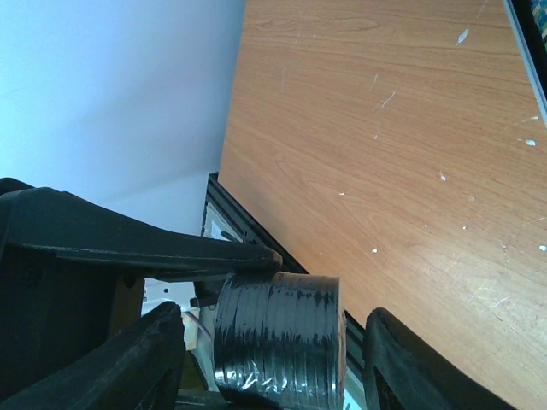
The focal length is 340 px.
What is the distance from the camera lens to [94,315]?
5.15 inches

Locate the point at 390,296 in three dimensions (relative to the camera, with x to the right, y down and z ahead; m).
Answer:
(0.130, 0.103, 0.369)

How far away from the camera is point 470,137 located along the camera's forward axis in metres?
0.287

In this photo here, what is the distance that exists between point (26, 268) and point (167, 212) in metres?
0.686

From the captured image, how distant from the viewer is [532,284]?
255 millimetres

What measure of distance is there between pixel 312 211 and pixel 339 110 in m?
0.141

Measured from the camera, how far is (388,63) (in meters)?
0.351

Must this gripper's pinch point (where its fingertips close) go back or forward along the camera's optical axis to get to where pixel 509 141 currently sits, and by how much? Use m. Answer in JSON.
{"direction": "forward", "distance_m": 0.166}

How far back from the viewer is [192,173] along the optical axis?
75.4cm

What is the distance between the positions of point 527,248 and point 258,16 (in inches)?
20.06

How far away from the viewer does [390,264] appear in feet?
1.202

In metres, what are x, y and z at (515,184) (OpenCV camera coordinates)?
(0.191, -0.015, 0.260)

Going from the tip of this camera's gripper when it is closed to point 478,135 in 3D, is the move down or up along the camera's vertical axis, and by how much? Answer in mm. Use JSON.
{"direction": "up", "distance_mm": 90}

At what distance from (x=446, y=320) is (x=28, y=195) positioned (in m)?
0.341

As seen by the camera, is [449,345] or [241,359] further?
[449,345]

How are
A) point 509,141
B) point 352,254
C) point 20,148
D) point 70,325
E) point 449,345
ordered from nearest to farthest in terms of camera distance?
point 70,325, point 509,141, point 449,345, point 352,254, point 20,148

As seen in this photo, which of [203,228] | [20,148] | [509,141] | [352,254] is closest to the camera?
[509,141]

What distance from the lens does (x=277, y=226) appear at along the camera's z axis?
549 millimetres

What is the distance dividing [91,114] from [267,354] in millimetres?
634

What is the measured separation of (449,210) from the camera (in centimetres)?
30.6

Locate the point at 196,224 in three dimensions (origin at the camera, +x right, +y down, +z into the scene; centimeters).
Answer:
(-19.0, 5.1, 82.7)

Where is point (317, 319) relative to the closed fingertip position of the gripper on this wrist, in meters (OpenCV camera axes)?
(0.010, -0.002, -0.007)

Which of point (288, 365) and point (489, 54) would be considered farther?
point (489, 54)

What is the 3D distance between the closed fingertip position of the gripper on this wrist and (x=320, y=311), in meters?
0.013

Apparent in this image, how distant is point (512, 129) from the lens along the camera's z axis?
10.22 inches

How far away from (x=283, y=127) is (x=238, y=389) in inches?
18.09

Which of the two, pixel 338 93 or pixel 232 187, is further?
pixel 232 187
